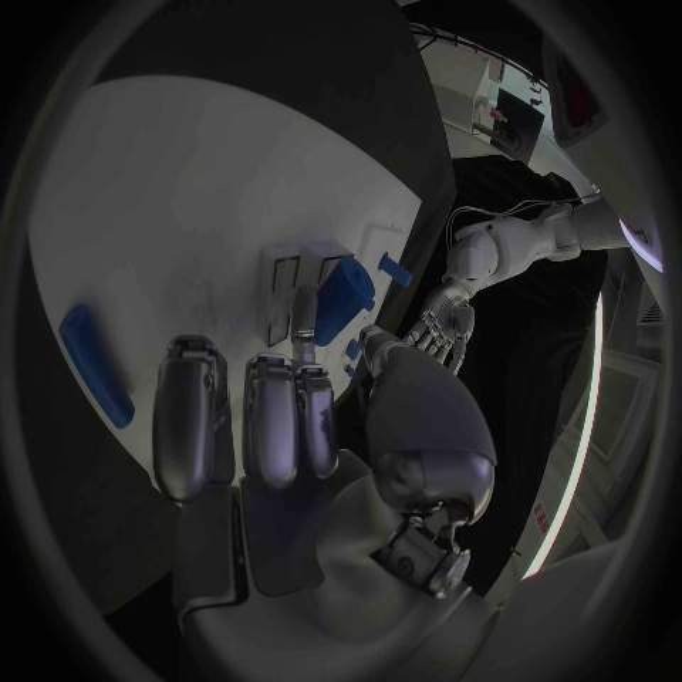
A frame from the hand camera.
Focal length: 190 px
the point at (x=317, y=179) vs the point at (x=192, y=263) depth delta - 34 mm
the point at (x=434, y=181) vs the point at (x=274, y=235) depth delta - 182 mm
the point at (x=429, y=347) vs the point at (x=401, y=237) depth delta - 51 mm
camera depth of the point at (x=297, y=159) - 89 mm
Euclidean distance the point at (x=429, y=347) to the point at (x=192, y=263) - 363 mm
